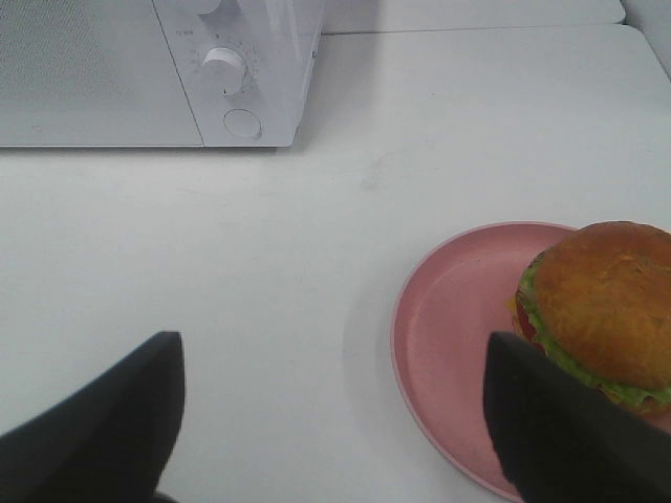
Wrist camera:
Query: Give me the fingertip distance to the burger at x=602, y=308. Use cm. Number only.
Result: 20.3
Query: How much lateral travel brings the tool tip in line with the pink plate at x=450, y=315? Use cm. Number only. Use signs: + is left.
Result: -9.1
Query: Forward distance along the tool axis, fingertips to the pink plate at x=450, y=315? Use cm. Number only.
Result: 24.0
